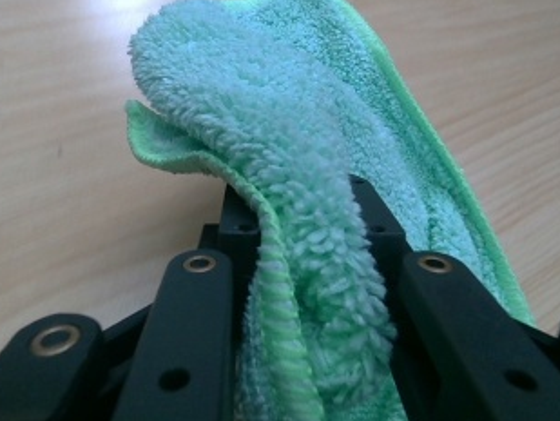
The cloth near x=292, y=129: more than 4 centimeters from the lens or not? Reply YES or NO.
YES
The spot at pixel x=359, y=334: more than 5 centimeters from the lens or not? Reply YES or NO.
YES
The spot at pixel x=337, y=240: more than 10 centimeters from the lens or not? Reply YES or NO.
NO
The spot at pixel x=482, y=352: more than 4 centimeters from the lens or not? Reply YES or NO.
YES
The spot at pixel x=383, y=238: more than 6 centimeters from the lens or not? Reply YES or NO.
YES
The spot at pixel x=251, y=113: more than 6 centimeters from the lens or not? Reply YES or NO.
YES
